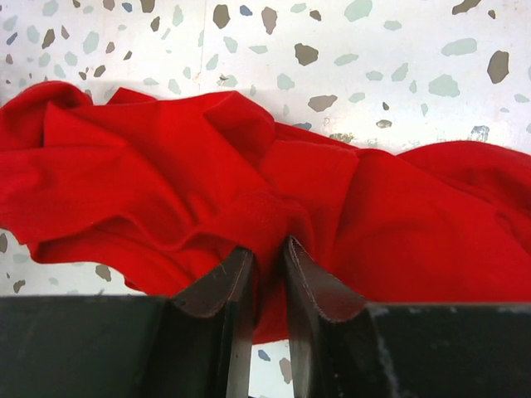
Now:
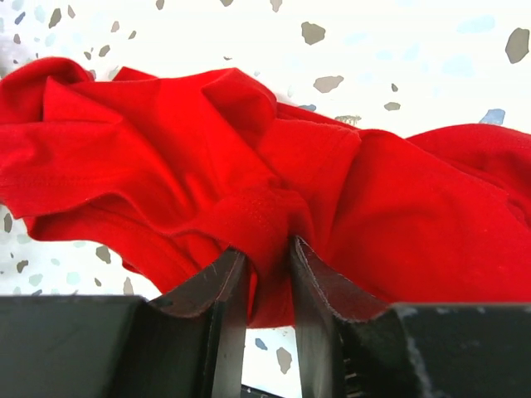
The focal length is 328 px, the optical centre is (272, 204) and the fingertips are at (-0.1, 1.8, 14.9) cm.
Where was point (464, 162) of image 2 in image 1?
[453, 178]
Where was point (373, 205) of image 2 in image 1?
[372, 220]
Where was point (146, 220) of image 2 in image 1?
[150, 239]
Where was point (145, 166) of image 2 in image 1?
[149, 188]
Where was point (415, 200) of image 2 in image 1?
[409, 215]
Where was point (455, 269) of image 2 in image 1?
[449, 280]
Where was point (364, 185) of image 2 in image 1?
[361, 202]
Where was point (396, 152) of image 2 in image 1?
[390, 169]
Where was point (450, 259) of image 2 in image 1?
[444, 270]
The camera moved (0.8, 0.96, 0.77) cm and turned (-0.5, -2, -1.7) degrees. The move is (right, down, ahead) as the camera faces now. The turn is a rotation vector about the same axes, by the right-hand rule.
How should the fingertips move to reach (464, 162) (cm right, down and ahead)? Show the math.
Same point in image 1: (453, 178)
Lens distortion: small
Without the rotation = (453, 178) rotated by (0.5, 2, 1.7) degrees = (469, 180)
Shift in y = 180 - 162 = 18 px
Pixels from centre = 180 - 204 = -24 px
Depth = (focal length * move down - pixels from centre * move ahead) / shift = (328 * 0.96 - (-24) * 0.77) / 18 = (314.88 - (-18.48)) / 18 = 333.36 / 18 = 18.5 cm
Right of the camera = (x - centre x) * depth / focal length = (464 - 272) * 18.5 / 328 = 10.8 cm
Down from the camera = (y - centre y) * depth / focal length = (162 - 204) * 18.5 / 328 = -2.4 cm
Offset = (right, down, depth) - fingertips = (10.8, -2.4, 18.5) - (-0.1, 1.8, 14.9) = (10.9, -4.2, 3.6) cm
If I closed now, would that point be between the fingertips? no
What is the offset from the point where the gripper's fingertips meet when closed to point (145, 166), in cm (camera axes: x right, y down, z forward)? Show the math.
Same point in image 1: (149, 188)
Lens distortion: small
Without the rotation = (149, 188) rotated by (0.5, 2, 1.7) degrees = (162, 182)
Shift in x = 162 - 145 = 17 px
Pixels from centre = 162 - 272 = -110 px
Depth = (focal length * move right - pixels from centre * move ahead) / shift = (328 * 0.8 - (-110) * 0.77) / 17 = (262.4 - (-84.7)) / 17 = 347.1 / 17 = 20.4 cm
Right of the camera = (x - centre x) * depth / focal length = (145 - 272) * 20.4 / 328 = -7.9 cm
Down from the camera = (y - centre y) * depth / focal length = (166 - 204) * 20.4 / 328 = -2.4 cm
Offset = (right, down, depth) - fingertips = (-7.9, -2.4, 20.4) - (-0.1, 1.8, 14.9) = (-7.8, -4.2, 5.5) cm
If I closed now, would that point be between the fingertips? no
